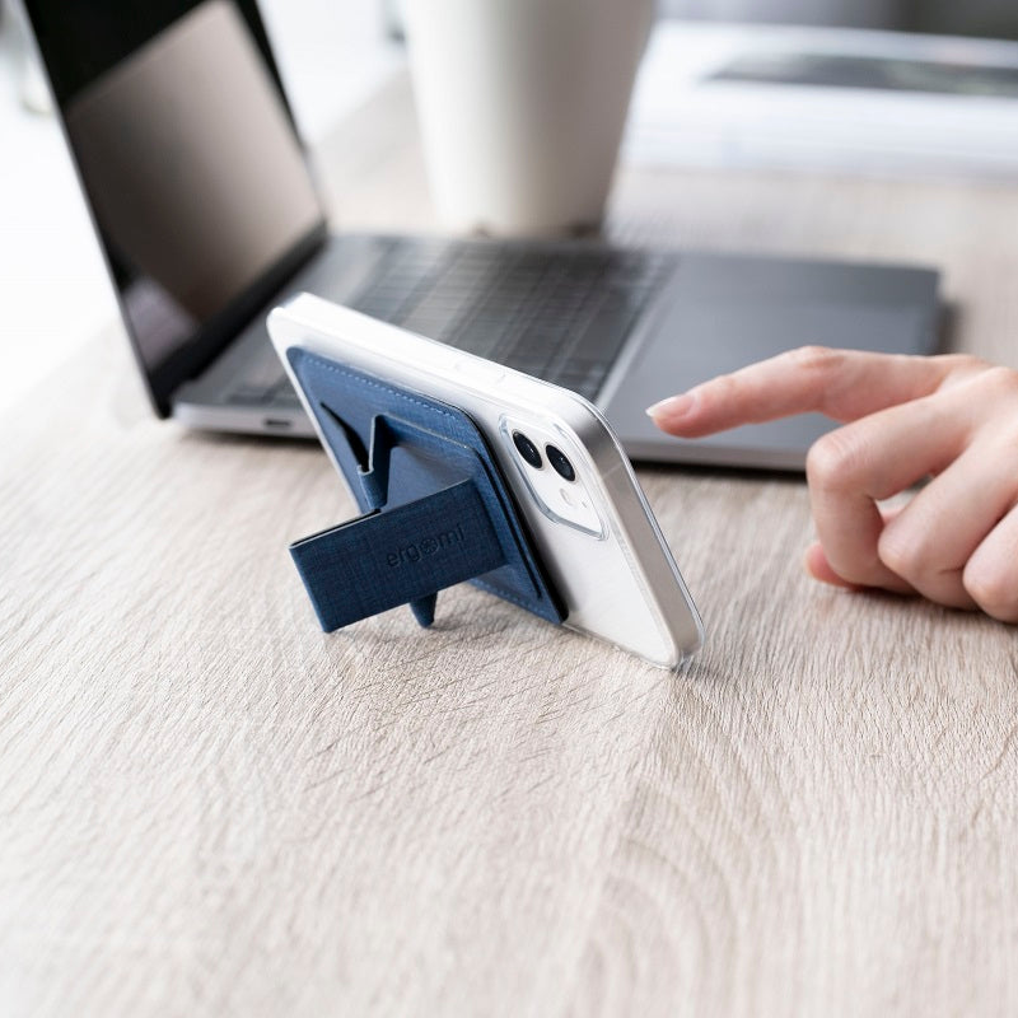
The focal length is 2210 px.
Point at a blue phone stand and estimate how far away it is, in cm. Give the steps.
Position in the image: (410, 504)
Opposite edges: (297, 349), (551, 620)
Size in pixels = √((551 - 297)² + (620 - 349)²) = 371 px
Real size ≈ 10.3 cm
Depth = focal length × real size / size in pixels = 2210 × 10.3 / 371 = 61.4 cm
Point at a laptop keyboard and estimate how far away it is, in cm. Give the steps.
Position in the image: (513, 307)
Opposite edges: (234, 392), (647, 300)
Size in pixels = √((647 - 234)² + (392 - 300)²) = 423 px
Real size ≈ 15.2 cm
Depth = focal length × real size / size in pixels = 2210 × 15.2 / 423 = 79.4 cm
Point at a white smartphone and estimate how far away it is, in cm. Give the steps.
Position in the image: (536, 471)
Opposite edges: (303, 293), (700, 629)
Size in pixels = √((700 - 303)² + (629 - 293)²) = 520 px
Real size ≈ 13.9 cm
Depth = focal length × real size / size in pixels = 2210 × 13.9 / 520 = 59.1 cm
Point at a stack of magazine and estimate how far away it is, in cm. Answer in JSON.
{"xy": [895, 102], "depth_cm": 96.9}
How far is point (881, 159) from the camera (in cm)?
96.0
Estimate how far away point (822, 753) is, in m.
0.58
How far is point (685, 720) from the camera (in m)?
0.59
